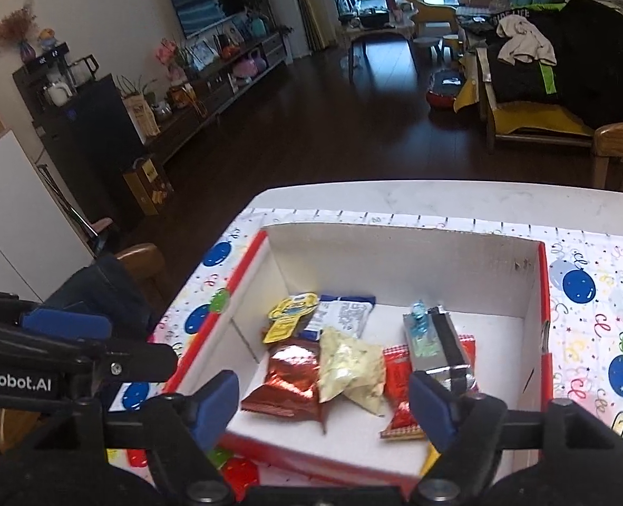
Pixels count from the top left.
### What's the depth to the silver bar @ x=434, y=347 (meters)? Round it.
Around 0.32 m.

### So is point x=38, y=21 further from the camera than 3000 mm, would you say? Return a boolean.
False

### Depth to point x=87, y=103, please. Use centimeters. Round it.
Maybe 186 cm.

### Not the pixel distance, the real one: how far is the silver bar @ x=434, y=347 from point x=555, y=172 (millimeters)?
1782 mm

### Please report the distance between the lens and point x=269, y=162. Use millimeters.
It's 2412 mm away.

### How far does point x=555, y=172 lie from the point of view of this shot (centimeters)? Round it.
164 cm.

